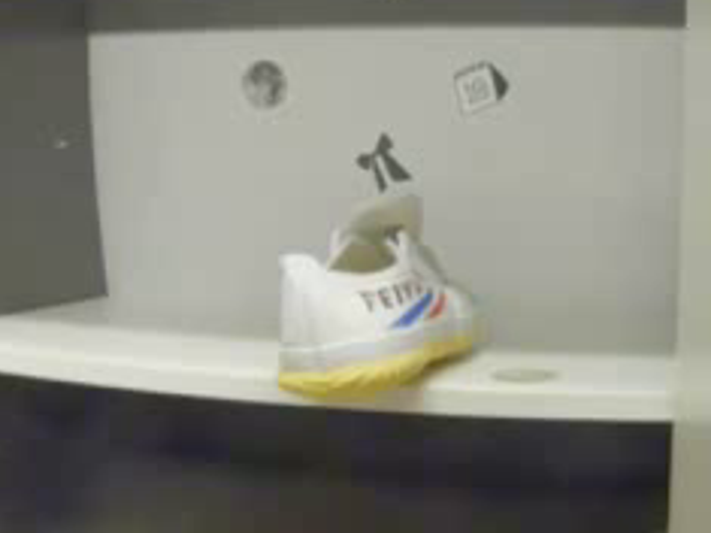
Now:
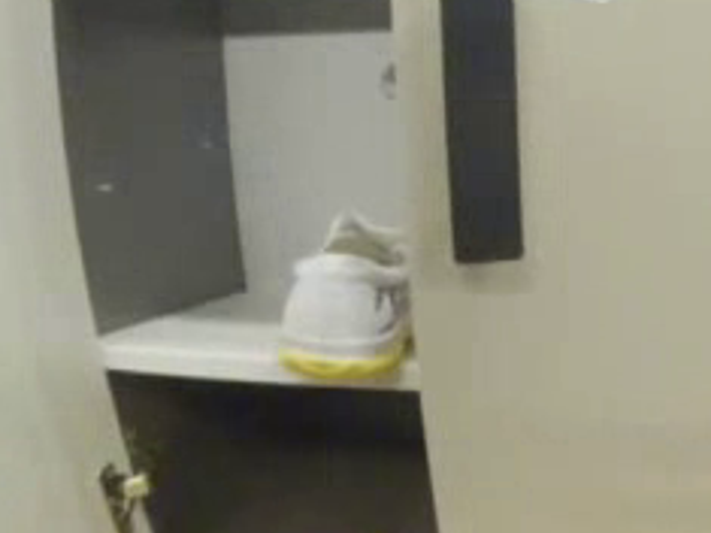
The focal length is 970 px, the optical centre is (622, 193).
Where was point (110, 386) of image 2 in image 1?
out of view
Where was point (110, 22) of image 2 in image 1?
out of view
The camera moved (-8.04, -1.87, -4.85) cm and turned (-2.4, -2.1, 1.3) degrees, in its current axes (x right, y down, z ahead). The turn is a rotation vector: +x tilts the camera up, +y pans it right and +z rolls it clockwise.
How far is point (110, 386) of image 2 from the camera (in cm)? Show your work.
In image 1: out of view, so can't triangulate
Estimated depth: about 56.2 cm
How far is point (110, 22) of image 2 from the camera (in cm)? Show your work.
In image 1: out of view, so can't triangulate
Estimated depth: about 57.4 cm
